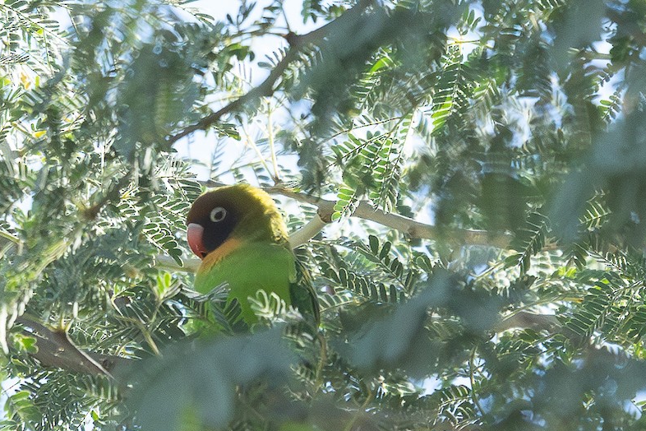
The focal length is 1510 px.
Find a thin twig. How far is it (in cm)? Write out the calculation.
Location: (392, 222)
Edges: (265, 188), (510, 243)
Size in the image = √((510 − 265)² + (243 − 188)²) = 251 px
Actual size ≈ 12.0 cm
Distance from the camera = focal length × actual size / size in the image = 1510 × 12.0 / 251 = 72.2 cm
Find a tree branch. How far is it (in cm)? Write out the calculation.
Location: (66, 351)
Edges: (16, 322), (111, 371)
Size in the image = √((111 − 16)² + (371 − 322)²) = 107 px
Actual size ≈ 4.1 cm
Distance from the camera = focal length × actual size / size in the image = 1510 × 4.1 / 107 = 57.9 cm
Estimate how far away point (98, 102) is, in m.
0.50
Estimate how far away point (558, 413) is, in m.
0.47
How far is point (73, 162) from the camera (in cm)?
52.0
